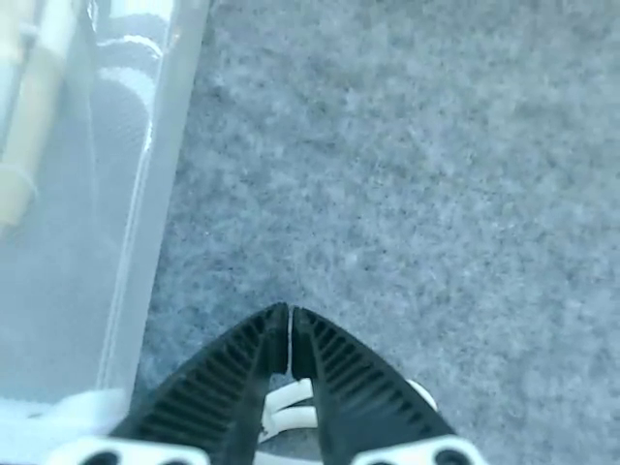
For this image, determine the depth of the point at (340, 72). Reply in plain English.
In camera coordinates, the point at (340, 72) has a depth of 167 mm.
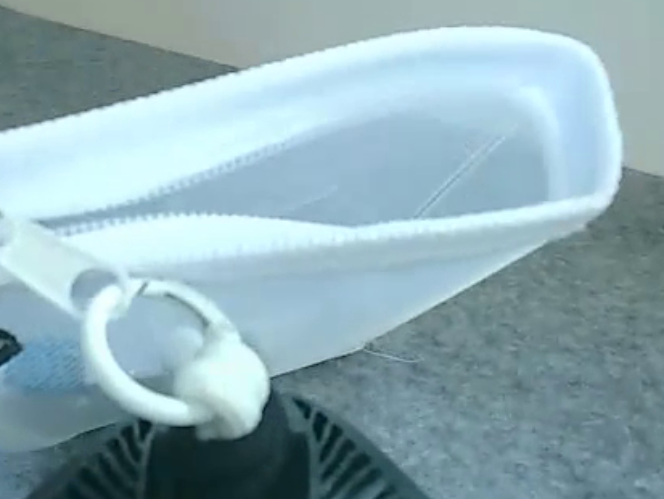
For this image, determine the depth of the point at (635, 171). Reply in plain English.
In camera coordinates, the point at (635, 171) has a depth of 460 mm.
